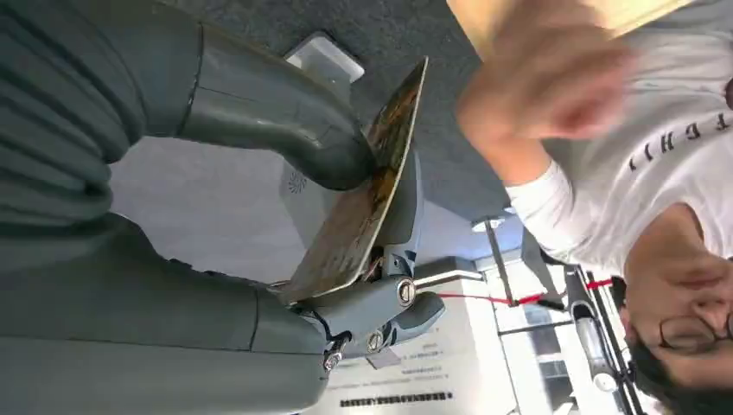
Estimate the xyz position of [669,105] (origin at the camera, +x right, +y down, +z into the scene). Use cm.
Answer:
(55.0, -19.2, 67.5)

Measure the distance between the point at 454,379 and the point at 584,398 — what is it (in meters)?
1.670

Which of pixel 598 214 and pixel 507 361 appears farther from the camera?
pixel 507 361

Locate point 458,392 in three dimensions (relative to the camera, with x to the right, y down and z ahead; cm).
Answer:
(118.1, 235.9, 482.5)

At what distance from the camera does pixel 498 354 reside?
201.75 inches

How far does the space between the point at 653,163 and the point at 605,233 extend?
15.8cm

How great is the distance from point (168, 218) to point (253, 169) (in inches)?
39.30

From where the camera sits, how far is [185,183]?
228.3 cm

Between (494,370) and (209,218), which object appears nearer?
(209,218)

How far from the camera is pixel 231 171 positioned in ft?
7.291

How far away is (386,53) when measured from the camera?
1489 mm

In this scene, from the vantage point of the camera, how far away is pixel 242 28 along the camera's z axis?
1293 mm

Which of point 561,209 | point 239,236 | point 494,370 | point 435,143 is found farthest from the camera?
point 494,370

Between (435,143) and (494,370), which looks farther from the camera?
(494,370)

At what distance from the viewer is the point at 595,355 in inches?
60.36

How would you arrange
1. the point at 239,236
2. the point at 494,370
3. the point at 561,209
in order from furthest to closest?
1. the point at 494,370
2. the point at 239,236
3. the point at 561,209

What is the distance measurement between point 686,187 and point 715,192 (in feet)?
0.165

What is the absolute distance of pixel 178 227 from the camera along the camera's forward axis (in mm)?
2944

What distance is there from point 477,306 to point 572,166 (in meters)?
4.852

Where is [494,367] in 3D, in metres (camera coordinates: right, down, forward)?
(1.698, 2.102, 4.960)

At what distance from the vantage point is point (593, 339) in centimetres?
155.1

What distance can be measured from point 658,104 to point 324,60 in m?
1.087

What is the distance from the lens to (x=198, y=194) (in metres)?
2.438
